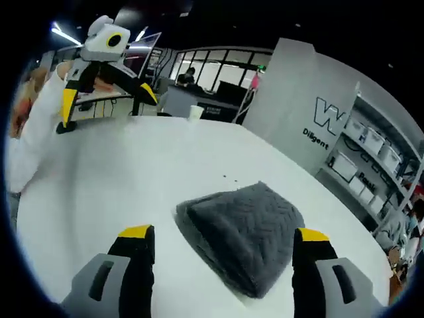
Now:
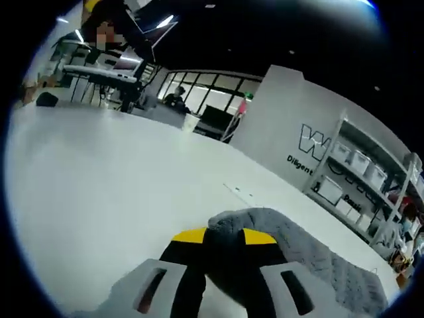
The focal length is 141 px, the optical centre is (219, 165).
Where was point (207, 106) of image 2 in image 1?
[221, 82]
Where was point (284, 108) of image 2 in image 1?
[297, 81]
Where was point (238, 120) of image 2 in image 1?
[252, 95]
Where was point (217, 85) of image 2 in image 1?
[229, 60]
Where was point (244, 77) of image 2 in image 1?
[254, 51]
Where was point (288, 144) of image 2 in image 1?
[303, 117]
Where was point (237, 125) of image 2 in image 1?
[251, 100]
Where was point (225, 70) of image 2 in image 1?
[234, 45]
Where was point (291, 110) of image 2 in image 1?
[304, 83]
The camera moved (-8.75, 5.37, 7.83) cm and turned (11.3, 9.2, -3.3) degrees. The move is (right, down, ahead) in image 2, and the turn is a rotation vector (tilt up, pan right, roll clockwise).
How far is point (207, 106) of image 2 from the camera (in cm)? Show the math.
Same point in image 1: (221, 82)
Lens distortion: too large to triangulate
Estimated depth ~ 387.3 cm
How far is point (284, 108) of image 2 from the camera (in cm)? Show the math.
Same point in image 1: (297, 81)
Lens distortion: too large to triangulate
Estimated depth ~ 226.5 cm
